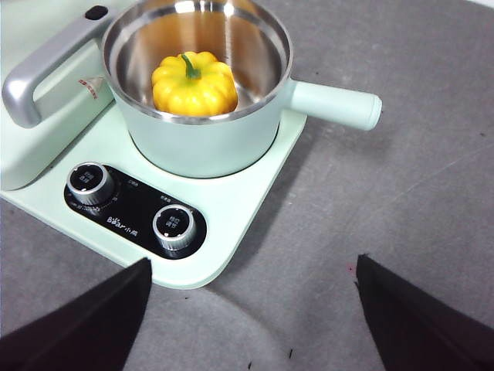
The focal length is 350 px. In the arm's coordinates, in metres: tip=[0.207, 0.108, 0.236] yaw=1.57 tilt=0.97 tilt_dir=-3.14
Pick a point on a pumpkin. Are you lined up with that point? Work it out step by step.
Pumpkin: pixel (194, 83)
Going straight down, the gripper lands at: (252, 359)
Offset right in the image ~ -0.055 m
Offset up in the image ~ 0.209 m
Image right, in the arm's axes = (cos(yaw), sin(yaw)) = (cos(1.57), sin(1.57)) = (0.001, 1.000)
Image up, in the arm's axes = (-sin(yaw), cos(yaw)) = (-1.000, 0.001)
Move = offset right * image right + offset up * image up = -0.055 * (0.001, 1.000) + 0.209 * (-1.000, 0.001) = (-0.209, -0.055) m
New position = tip + move = (0.207, 0.108) + (-0.209, -0.055) = (-0.002, 0.053) m
Distance to move = sqrt((-0.209)**2 + (-0.055)**2) = 0.216 m
Lined up (within 0.02 m)? 0.216 >= 0.02, so no
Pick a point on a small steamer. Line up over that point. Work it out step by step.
Small steamer: pixel (208, 138)
Going straight down, the gripper lands at: (252, 359)
Offset right in the image ~ -0.037 m
Offset up in the image ~ 0.138 m
Image right, in the arm's axes = (cos(yaw), sin(yaw)) = (cos(1.57), sin(1.57)) = (0.001, 1.000)
Image up, in the arm's axes = (-sin(yaw), cos(yaw)) = (-1.000, 0.001)
Move = offset right * image right + offset up * image up = -0.037 * (0.001, 1.000) + 0.138 * (-1.000, 0.001) = (-0.138, -0.037) m
New position = tip + move = (0.207, 0.108) + (-0.138, -0.037) = (0.069, 0.071) m
Distance to move = sqrt((-0.138)**2 + (-0.037)**2) = 0.143 m
Lined up already (within 0.02 m)? 0.143 >= 0.02, so no
